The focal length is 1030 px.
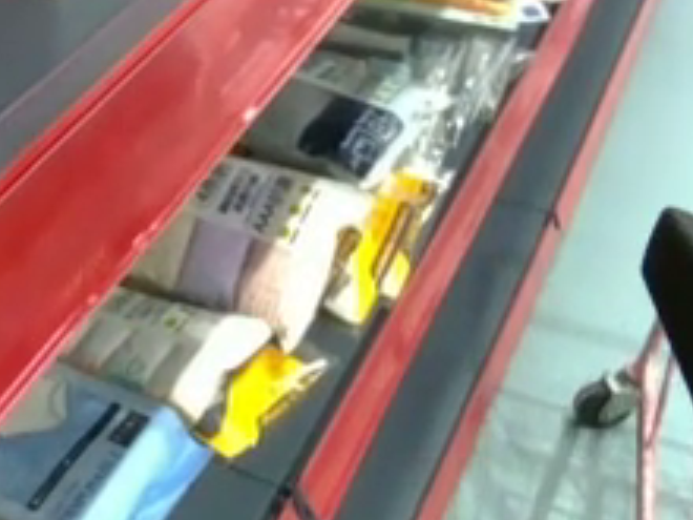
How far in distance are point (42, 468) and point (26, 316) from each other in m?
0.422

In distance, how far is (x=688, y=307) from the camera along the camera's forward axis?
0.131 meters

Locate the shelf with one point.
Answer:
(121,111)

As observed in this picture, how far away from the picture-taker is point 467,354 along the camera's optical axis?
129.8cm

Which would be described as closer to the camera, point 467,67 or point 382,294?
point 382,294

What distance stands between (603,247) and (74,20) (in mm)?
1481

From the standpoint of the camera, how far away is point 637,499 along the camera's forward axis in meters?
1.228

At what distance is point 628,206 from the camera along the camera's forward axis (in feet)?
5.732

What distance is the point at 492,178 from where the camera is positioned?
967 millimetres

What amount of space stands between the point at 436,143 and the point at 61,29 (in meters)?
0.628

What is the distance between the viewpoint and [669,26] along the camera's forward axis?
2175 millimetres

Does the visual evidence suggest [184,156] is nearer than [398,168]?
Yes

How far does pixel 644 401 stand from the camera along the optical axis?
1.294 meters

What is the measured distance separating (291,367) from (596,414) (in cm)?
76.4

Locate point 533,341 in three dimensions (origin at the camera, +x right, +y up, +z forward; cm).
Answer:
(25.0, -11.6, 149.8)

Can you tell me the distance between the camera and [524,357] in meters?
1.476

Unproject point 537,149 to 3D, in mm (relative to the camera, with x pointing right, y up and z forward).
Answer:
(268, 158, 1589)

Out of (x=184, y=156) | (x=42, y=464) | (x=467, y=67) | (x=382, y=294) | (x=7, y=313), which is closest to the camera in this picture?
(x=7, y=313)
